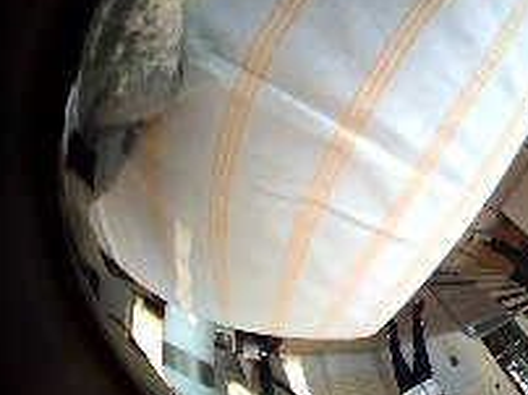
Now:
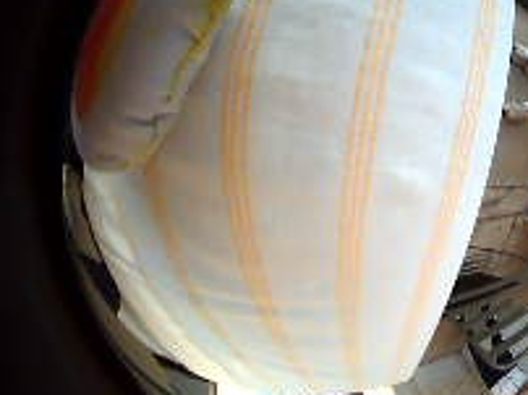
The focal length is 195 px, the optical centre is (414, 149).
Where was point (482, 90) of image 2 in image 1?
out of view
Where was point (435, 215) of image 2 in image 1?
[514, 113]
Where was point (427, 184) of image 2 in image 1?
[520, 85]
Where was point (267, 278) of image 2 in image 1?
[387, 90]
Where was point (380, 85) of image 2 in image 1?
[524, 14]
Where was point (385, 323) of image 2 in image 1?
[429, 216]
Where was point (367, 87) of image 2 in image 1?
[520, 10]
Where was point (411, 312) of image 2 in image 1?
[452, 213]
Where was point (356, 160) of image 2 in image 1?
[502, 41]
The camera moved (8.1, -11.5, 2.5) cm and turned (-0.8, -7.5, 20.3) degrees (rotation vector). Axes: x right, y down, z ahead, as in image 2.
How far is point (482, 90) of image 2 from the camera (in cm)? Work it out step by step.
In image 1: out of view, so can't triangulate
Estimated depth ≈ 12.0 cm
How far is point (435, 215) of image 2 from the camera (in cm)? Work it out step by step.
In image 1: (514, 113)
Lens distortion: too large to triangulate
Estimated depth ≈ 13.0 cm
